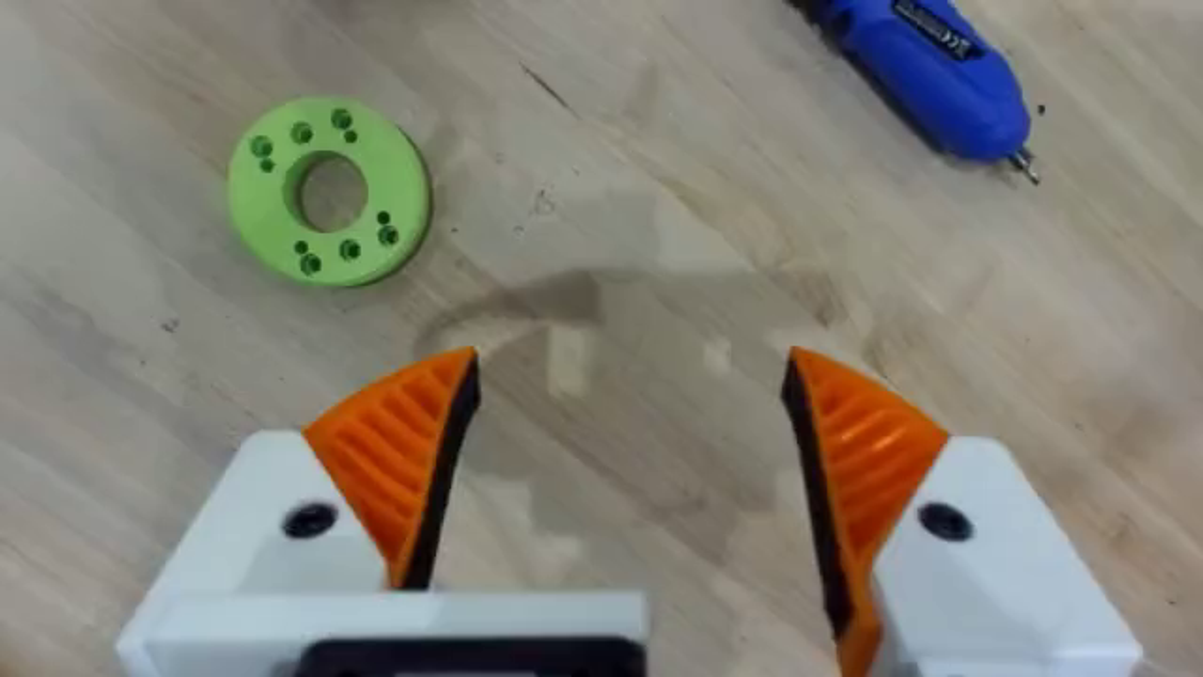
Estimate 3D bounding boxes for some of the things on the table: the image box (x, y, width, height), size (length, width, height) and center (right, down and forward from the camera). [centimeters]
green plastic ring: [227, 98, 203, 188]; [8.9, 8.6, 1.9]; [-13.0, -7.0, 33.5] cm

